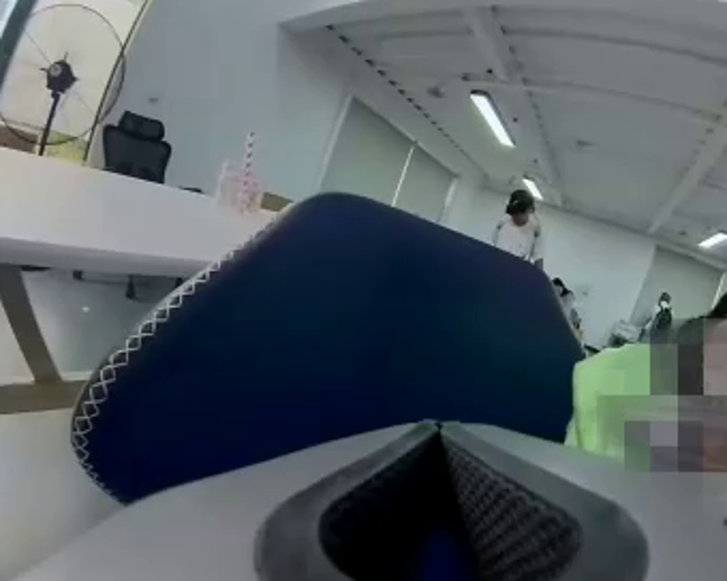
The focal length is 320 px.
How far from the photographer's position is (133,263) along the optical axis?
0.682 ft

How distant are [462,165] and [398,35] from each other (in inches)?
115.62

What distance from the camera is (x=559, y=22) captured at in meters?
1.557

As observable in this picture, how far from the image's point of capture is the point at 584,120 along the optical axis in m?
2.634

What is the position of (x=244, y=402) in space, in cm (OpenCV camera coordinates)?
(-7.6, 7.1, 20.1)

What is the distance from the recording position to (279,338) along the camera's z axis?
217 millimetres

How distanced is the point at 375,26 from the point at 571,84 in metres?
1.963

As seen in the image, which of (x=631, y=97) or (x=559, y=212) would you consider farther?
(x=559, y=212)

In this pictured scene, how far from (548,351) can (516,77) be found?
122.31 inches

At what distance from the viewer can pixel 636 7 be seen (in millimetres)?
919

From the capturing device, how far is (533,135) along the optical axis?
3328 millimetres

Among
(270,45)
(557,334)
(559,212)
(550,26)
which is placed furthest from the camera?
(559,212)

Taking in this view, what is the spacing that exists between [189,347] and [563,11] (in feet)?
8.712

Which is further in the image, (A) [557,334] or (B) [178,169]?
(B) [178,169]

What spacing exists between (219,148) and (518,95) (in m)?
2.999

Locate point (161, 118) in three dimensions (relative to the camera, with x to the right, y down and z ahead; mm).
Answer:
(-1773, -1409, 2414)

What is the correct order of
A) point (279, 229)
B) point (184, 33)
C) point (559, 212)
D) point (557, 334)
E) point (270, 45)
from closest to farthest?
point (279, 229)
point (557, 334)
point (184, 33)
point (270, 45)
point (559, 212)

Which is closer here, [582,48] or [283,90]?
[582,48]

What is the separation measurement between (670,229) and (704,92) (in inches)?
132.23

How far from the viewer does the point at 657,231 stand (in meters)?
3.893

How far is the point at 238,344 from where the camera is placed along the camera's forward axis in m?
0.207

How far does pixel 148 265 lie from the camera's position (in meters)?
0.216

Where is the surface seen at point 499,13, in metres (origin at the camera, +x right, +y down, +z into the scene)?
(0.910, -2.047, 1.753)
